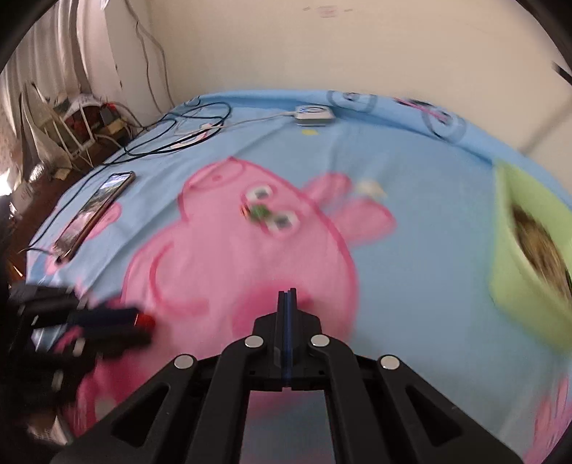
How far is the surface at x=105, y=312 located from the surface at x=243, y=121? Tell me briefly.

14.2in

How far is the surface at x=378, y=125 located from the surface at x=260, y=271? Tell me briefly.

11.7in

How far is the surface at x=205, y=231 located from the surface at x=468, y=156? Tell me briefly.

14.1in

